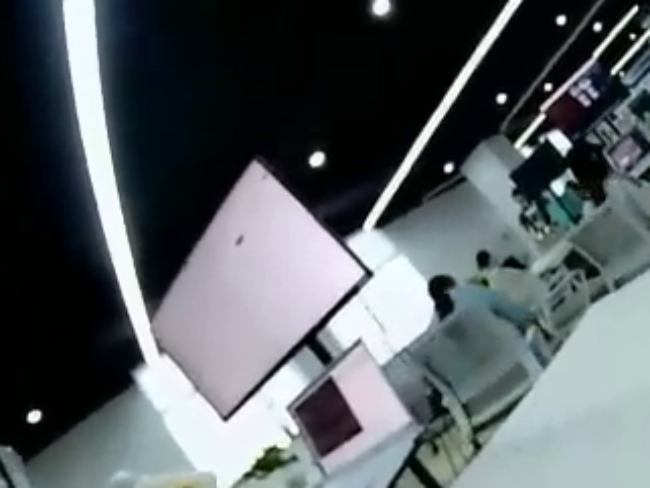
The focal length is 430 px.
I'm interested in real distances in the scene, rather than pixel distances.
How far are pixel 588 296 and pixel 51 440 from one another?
541.4cm

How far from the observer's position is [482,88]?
512.1 cm

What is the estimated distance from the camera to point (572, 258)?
128.82 inches

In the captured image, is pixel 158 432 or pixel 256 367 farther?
pixel 158 432

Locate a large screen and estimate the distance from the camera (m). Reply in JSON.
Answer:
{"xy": [254, 286], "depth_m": 0.949}

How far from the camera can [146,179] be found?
9.649 feet

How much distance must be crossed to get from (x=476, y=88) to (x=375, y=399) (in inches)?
200.34

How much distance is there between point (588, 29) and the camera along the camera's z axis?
4813 millimetres

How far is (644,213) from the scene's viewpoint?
1.671 m

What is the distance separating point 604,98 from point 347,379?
2.682 meters

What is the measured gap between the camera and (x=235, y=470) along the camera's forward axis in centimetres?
403.6

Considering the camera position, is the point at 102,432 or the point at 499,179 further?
the point at 499,179

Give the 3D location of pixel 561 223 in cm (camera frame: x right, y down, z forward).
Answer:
(224.1, -29.6, 367.1)

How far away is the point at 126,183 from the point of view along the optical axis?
282.3 cm

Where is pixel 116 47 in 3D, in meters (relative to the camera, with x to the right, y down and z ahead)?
(-1.106, -1.145, 1.993)

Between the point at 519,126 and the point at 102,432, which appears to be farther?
the point at 519,126

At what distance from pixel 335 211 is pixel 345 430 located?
14.749 ft

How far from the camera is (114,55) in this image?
202.2 cm
